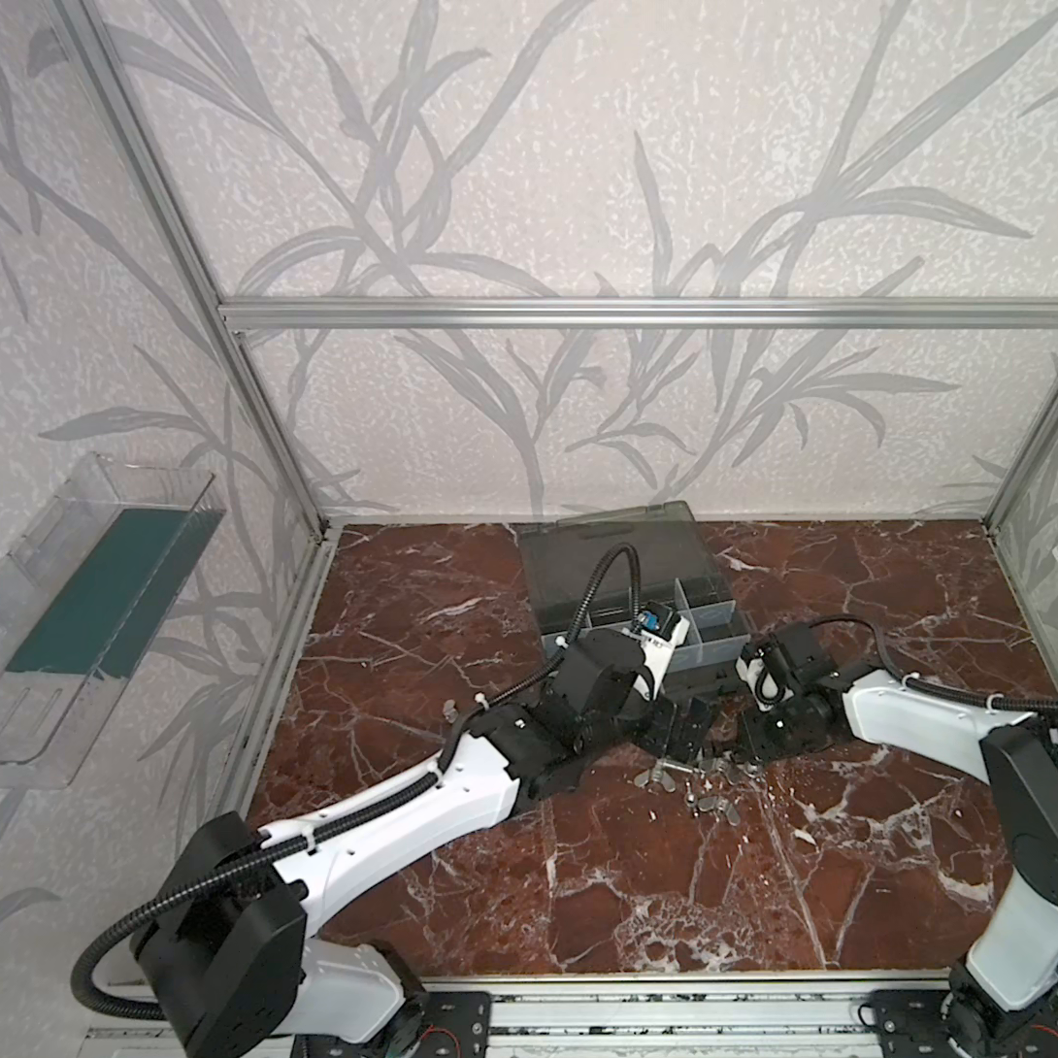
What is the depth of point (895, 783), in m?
0.94
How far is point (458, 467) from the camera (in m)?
1.20
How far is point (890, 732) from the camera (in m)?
0.65
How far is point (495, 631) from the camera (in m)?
1.10
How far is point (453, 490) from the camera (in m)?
1.24
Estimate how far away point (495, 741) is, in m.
0.59
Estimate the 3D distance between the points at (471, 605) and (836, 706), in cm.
63.2
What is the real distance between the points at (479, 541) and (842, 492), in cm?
63.8
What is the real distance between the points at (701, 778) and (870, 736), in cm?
32.1
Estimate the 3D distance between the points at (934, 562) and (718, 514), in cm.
36.8
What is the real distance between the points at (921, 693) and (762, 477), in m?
0.67
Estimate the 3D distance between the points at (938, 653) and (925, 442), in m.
0.35
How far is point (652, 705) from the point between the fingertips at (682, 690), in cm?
10.2
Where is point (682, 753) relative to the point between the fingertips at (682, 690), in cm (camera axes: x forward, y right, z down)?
-8.9, -0.7, 5.0
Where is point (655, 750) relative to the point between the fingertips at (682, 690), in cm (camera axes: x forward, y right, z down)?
-9.4, -3.5, 4.6
